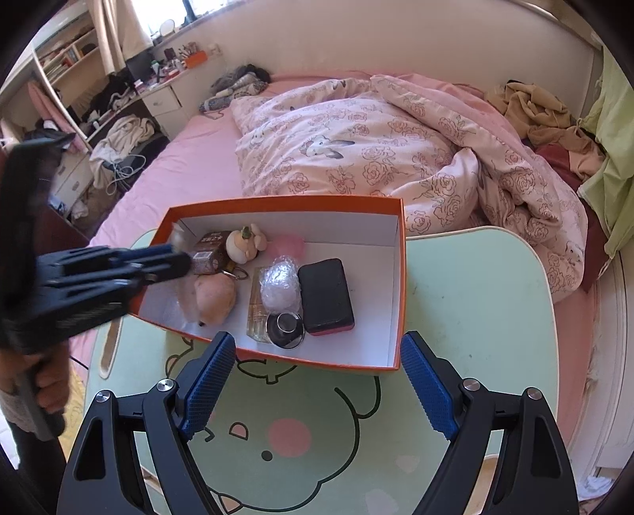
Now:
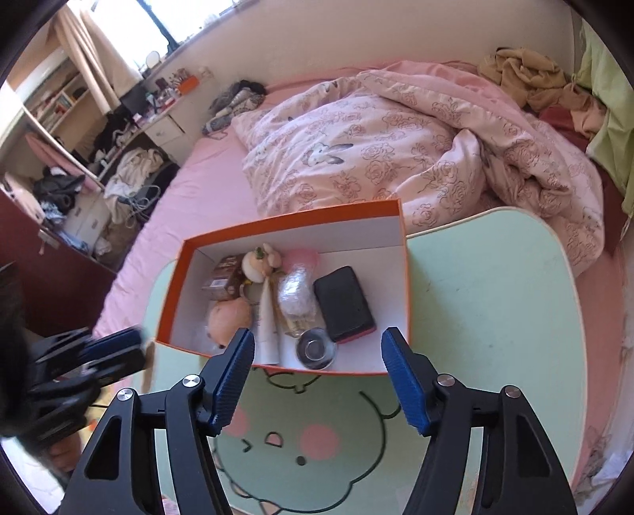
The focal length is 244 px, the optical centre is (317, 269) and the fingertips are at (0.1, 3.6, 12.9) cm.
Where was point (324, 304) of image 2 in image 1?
[306, 292]
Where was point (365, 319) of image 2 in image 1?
[345, 314]
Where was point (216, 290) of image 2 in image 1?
[199, 263]
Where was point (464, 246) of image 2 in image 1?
[454, 256]
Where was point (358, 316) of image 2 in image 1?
[339, 310]
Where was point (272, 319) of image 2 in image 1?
[249, 303]
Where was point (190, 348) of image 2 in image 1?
[159, 321]
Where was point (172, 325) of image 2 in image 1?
[143, 296]
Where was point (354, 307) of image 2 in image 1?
[336, 301]
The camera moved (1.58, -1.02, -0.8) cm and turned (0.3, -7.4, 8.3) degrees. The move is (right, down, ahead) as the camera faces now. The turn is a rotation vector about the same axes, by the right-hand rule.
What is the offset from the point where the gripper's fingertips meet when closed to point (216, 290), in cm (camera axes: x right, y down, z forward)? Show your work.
In image 1: (199, 263)
Lens distortion: too large to triangulate
Depth by eye ≈ 25.8 cm
Right of the camera ≈ -11.4 cm
Down from the camera ≈ 2.4 cm
From the fingertips = (right, down, depth) − fingertips = (-11.4, 2.4, 25.8) − (0.1, 3.6, 12.9) = (-11.5, -1.2, 12.9) cm
Would the fingertips close on that exact spot? no
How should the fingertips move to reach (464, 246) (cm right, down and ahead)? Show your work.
In image 1: (454, 256)
Lens distortion: too large to triangulate
Depth by eye ≈ 20.3 cm
Right of the camera ≈ 14.1 cm
Down from the camera ≈ -2.2 cm
From the fingertips = (right, down, depth) − fingertips = (14.1, -2.2, 20.3) − (0.1, 3.6, 12.9) = (14.0, -5.8, 7.4) cm
Would the fingertips close on that exact spot? no
